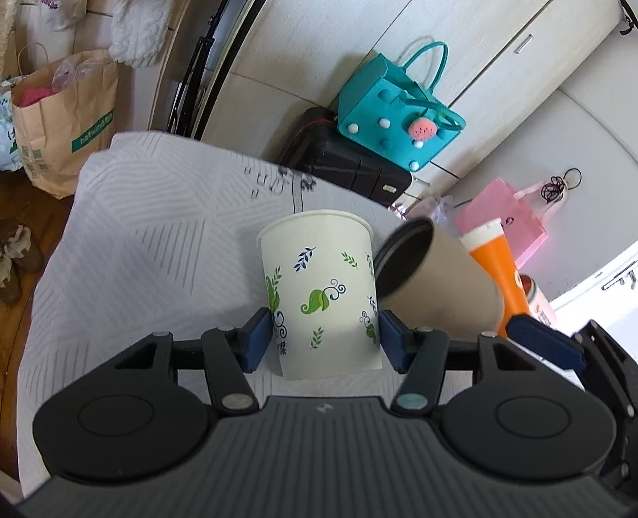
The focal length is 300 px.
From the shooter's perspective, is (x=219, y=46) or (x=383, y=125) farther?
(x=219, y=46)

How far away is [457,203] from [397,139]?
1.990ft

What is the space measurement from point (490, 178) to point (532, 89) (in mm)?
427

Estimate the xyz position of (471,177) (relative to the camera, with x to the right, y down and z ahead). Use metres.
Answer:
(0.642, -0.297, 1.151)

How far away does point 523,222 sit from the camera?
0.838m

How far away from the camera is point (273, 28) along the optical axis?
23.71 inches

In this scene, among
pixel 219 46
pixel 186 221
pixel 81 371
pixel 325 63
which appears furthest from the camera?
pixel 219 46

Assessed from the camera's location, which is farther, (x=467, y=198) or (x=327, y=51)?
(x=467, y=198)

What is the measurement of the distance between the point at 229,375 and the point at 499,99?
1167 millimetres

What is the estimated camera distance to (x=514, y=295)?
265 millimetres

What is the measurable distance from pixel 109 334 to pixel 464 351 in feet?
0.514

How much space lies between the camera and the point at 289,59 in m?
0.687

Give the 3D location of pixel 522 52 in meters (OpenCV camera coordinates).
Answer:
(0.672, -0.651, 0.668)

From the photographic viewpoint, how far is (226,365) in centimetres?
7.7

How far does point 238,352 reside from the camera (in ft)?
0.325

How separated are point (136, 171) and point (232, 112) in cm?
73.6

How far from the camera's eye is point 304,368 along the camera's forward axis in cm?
12.8

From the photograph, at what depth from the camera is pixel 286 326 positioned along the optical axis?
0.136 metres

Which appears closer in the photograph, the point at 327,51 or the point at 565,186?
the point at 327,51

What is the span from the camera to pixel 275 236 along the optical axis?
14.6 cm

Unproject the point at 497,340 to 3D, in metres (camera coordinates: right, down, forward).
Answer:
(0.060, 0.033, 0.086)

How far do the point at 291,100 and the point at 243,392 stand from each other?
2.858 feet

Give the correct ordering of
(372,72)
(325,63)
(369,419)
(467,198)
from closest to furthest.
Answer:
(369,419) < (372,72) < (325,63) < (467,198)
